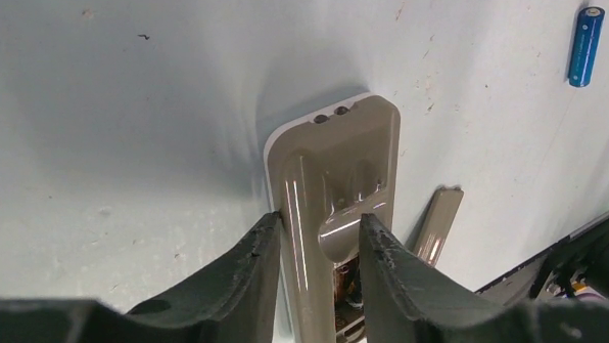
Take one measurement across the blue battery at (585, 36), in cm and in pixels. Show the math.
True span ≈ 4.2 cm
Endpoints: (575, 86), (592, 6)
Span in the image = √((592 − 575)² + (86 − 6)²) = 82 px
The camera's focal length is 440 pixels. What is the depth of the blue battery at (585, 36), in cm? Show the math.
Depth = focal length × true span ÷ span in the image = 440 × 4.2 ÷ 82 = 22.5 cm
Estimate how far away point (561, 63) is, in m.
0.229
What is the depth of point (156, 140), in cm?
12.0
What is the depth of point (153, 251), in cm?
14.0
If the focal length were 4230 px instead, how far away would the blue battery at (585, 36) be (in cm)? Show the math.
Depth = focal length × true span ÷ span in the image = 4230 × 4.2 ÷ 82 = 216.7 cm
